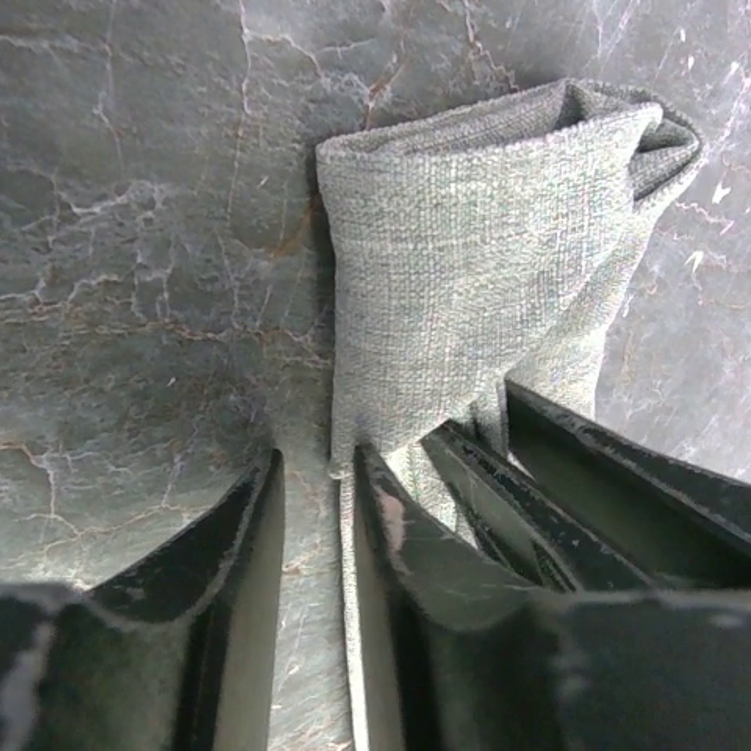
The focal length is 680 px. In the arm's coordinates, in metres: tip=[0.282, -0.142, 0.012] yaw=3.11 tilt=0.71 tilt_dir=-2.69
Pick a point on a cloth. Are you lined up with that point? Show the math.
Cloth: pixel (495, 202)
Spot straight below the gripper: (296, 446)
Gap right in the image ≈ 0.019 m
Gap up in the image ≈ 0.061 m
Image right, in the arm's axes = (cos(yaw), sin(yaw)) = (cos(3.11), sin(3.11)) = (-1.000, 0.032)
Image up, in the arm's axes = (-sin(yaw), cos(yaw)) = (-0.032, -1.000)
Move = gap right × image right + gap up × image up = 0.019 × (-1.000, 0.032) + 0.061 × (-0.032, -1.000) = (-0.021, -0.060) m
Goal = tip + move = (0.282, -0.142) + (-0.021, -0.060) = (0.261, -0.202) m
Length of the move = √((-0.021)² + (-0.060)²) = 0.064 m
Lined up (within 0.02 m)? 0.064 ≥ 0.02, so no
